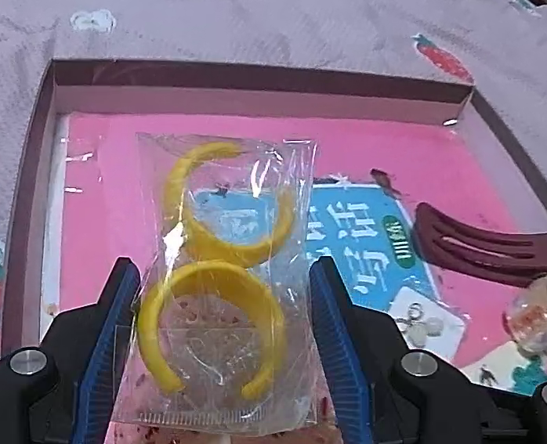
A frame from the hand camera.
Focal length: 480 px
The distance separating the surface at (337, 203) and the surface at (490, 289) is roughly 4.1 inches.
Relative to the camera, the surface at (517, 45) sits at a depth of 19.6 inches.
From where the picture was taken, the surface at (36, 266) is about 7.6 inches away.
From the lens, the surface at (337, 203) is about 10.6 inches away.
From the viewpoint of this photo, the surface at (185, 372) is 4.4 inches away.
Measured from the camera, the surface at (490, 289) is 10.3 inches away.
